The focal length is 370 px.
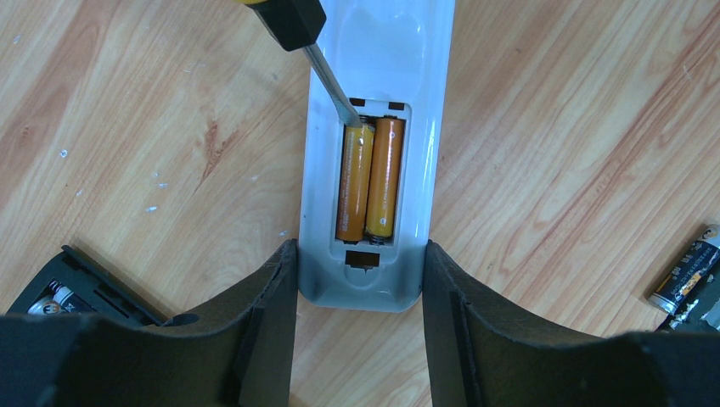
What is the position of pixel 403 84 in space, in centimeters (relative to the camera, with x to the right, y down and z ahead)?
(1.3, -4.2, 12.4)

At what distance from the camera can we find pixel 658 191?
154 millimetres

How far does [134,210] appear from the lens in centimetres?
14.9

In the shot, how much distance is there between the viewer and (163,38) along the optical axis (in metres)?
0.14

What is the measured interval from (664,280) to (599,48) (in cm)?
10.2

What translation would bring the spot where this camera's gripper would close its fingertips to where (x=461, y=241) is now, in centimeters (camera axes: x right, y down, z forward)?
(4.1, -0.3, 0.5)

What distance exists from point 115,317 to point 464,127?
158mm

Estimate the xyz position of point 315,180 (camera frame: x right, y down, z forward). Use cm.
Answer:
(-1.8, -0.9, 12.9)

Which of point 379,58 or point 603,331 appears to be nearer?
point 379,58

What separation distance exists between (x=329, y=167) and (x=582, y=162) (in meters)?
0.11

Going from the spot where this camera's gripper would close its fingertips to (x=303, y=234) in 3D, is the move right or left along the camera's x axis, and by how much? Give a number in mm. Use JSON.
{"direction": "left", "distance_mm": 21}

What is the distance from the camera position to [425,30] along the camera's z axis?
0.404 ft

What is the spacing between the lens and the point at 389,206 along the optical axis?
130mm

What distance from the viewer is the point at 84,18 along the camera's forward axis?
13.9 cm

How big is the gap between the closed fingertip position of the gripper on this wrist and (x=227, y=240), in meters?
0.06

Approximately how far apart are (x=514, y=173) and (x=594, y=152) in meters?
0.04

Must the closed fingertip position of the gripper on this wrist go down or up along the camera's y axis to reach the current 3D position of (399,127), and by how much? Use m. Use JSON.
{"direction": "up", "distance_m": 0.045}

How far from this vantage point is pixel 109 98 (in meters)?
0.14

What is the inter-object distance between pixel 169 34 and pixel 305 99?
0.06 m

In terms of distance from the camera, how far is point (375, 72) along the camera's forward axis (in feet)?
0.41

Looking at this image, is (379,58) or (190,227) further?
(190,227)

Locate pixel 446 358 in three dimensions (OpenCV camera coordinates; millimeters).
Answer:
(21, 41, 98)

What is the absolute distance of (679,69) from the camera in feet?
0.49

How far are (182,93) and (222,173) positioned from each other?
3.4cm

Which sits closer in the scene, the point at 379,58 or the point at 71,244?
the point at 379,58
